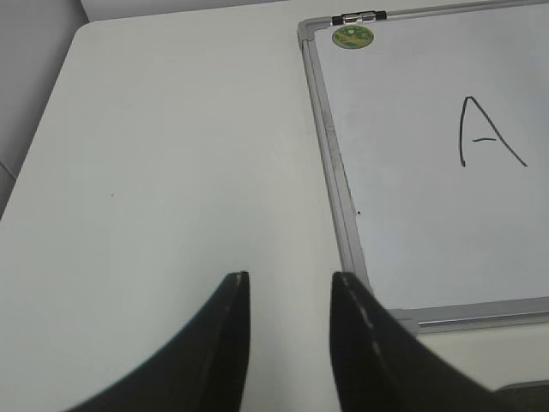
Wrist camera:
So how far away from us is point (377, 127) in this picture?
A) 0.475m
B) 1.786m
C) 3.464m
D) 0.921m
A
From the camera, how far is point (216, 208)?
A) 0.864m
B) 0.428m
B
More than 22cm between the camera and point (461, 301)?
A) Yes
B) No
A
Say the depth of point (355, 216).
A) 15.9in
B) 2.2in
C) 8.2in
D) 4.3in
A
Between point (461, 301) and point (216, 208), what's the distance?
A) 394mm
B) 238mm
B
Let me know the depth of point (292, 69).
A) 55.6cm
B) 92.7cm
A
